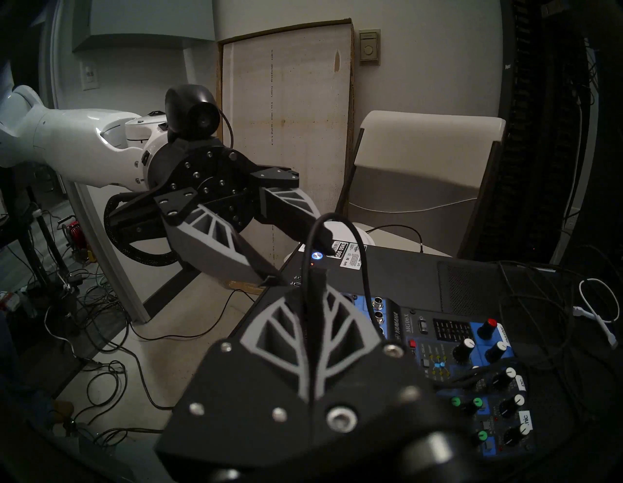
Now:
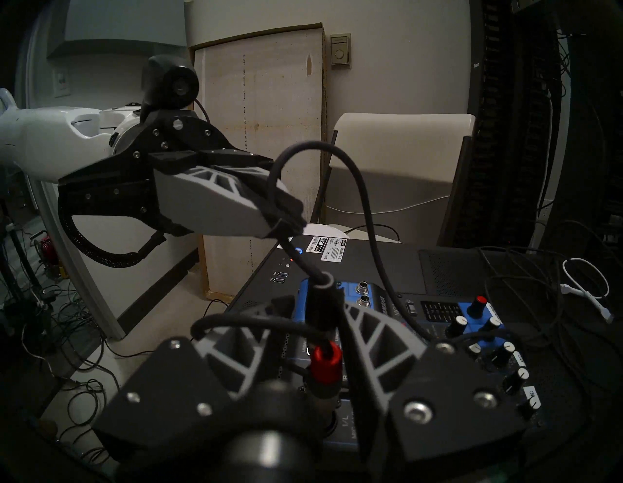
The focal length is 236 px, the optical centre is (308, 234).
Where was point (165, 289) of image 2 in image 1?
[190, 277]
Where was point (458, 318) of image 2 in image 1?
[466, 340]
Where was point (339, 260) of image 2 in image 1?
[358, 268]
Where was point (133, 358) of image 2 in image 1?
[157, 341]
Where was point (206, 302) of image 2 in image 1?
[229, 291]
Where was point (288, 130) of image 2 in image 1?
[314, 127]
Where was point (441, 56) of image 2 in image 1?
[472, 55]
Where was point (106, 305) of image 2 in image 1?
[133, 290]
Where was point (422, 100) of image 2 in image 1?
[452, 99]
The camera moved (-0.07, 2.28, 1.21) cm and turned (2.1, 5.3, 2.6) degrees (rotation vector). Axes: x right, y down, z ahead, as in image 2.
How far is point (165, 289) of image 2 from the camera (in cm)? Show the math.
Match in image 1: (190, 277)
Lens distortion: too large to triangulate
Depth by eye ≈ 124.8 cm
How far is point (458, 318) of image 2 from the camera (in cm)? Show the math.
Match in image 1: (466, 340)
Lens distortion: too large to triangulate
Depth by eye ≈ 17.5 cm
